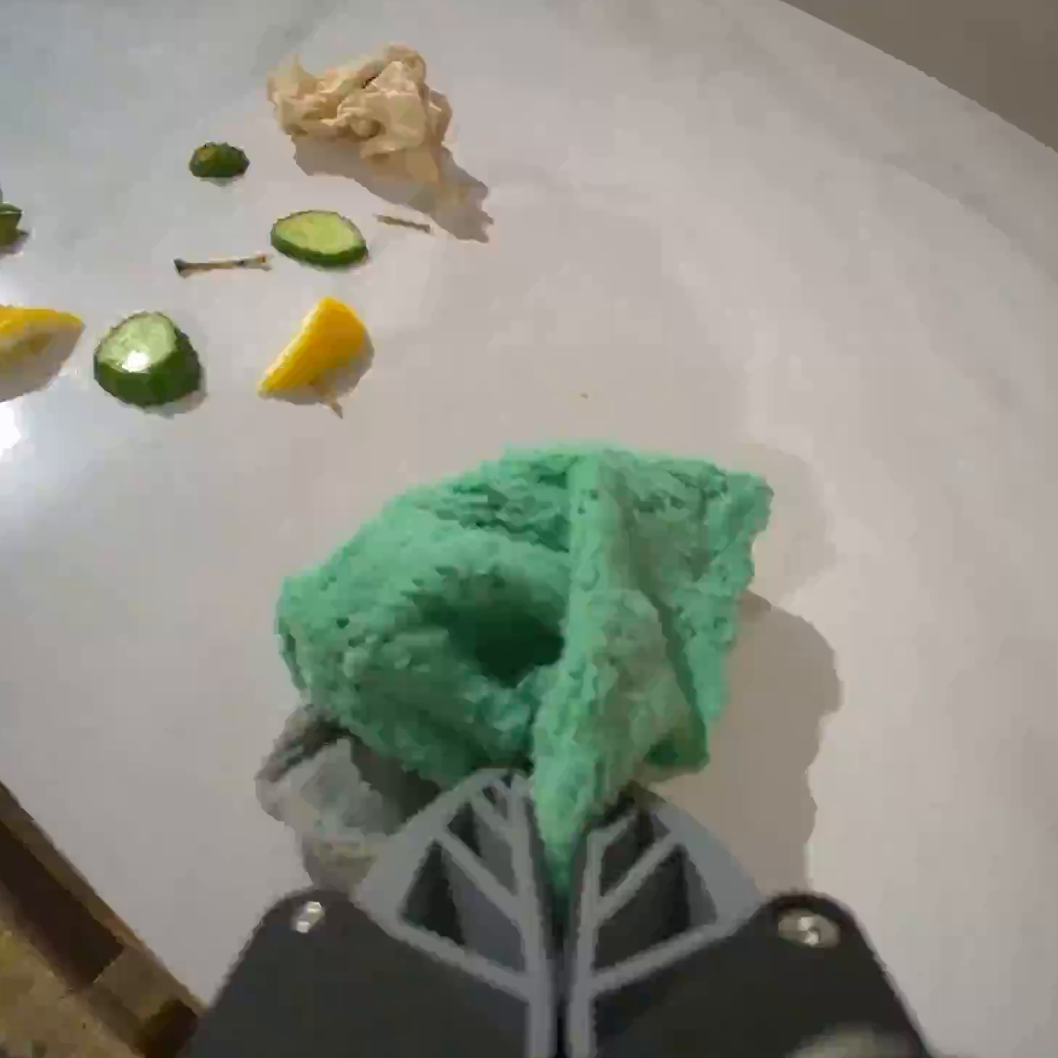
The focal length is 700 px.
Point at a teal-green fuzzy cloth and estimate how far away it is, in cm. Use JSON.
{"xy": [532, 610], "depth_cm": 10.3}
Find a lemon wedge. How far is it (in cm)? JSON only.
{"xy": [331, 335], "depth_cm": 18.9}
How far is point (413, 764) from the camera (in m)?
0.106
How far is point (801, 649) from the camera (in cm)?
17.7
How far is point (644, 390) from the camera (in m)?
0.219
